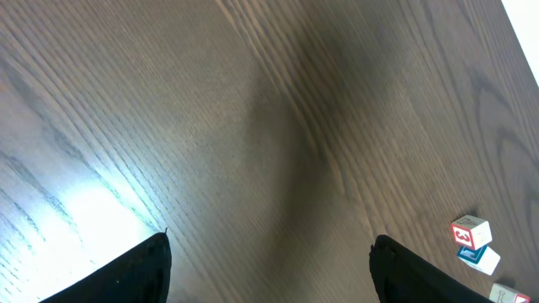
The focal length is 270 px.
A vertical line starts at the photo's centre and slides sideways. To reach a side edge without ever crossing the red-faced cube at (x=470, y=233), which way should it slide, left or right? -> Left
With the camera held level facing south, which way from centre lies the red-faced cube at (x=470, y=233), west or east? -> West
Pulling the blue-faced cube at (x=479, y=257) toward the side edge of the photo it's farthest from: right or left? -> Left
